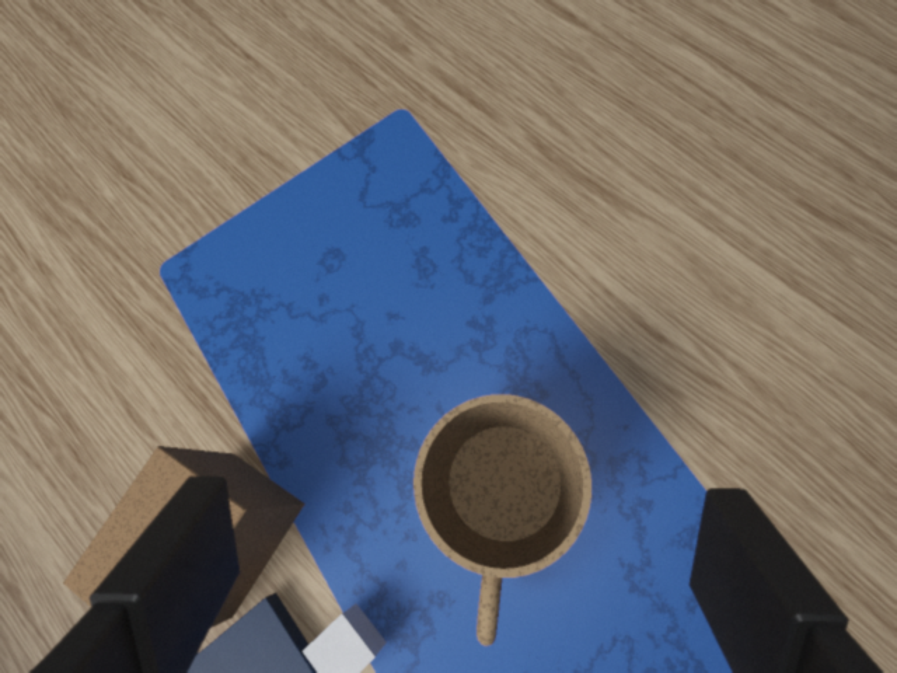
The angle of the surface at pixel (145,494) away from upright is 90°.
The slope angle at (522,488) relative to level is 0°.
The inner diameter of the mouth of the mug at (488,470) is 7.9 cm.
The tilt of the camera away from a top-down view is 16°.
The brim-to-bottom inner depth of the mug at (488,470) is 8.4 cm.
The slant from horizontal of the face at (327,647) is 0°.
